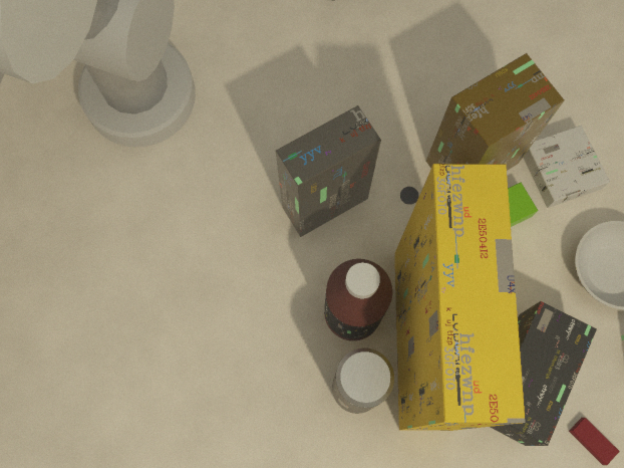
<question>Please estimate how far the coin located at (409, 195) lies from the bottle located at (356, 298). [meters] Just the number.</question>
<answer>0.220</answer>
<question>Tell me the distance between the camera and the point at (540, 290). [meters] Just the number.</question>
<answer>0.807</answer>
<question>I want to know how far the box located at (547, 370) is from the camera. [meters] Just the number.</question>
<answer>0.704</answer>
